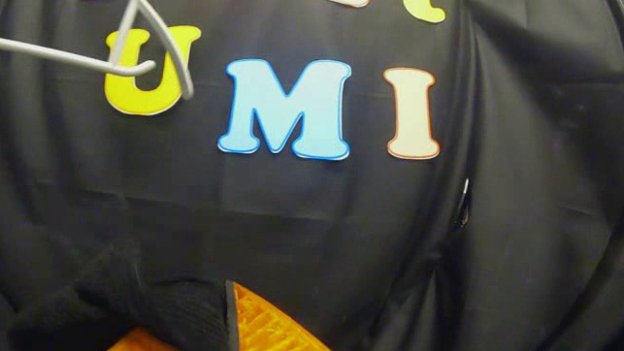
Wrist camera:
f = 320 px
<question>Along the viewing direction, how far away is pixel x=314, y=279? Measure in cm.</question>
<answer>83.5</answer>
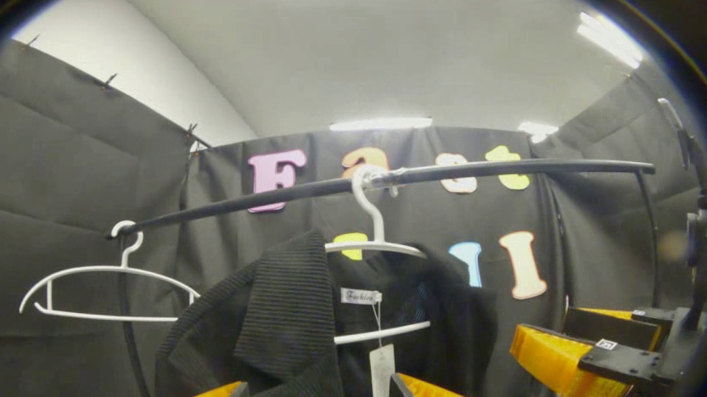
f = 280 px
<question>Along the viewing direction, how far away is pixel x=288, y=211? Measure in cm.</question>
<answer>124.6</answer>
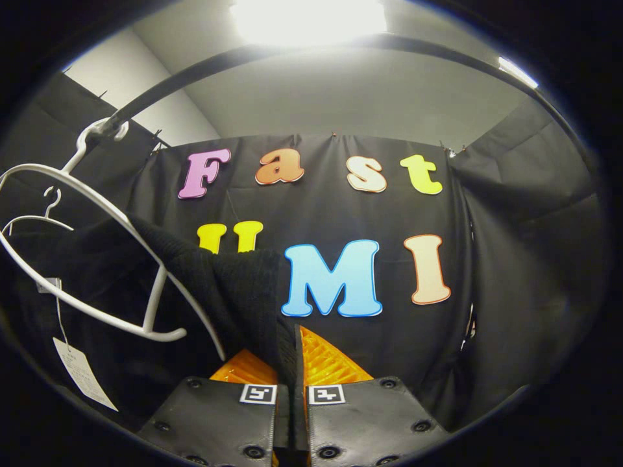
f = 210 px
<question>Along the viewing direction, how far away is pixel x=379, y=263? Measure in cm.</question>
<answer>70.2</answer>
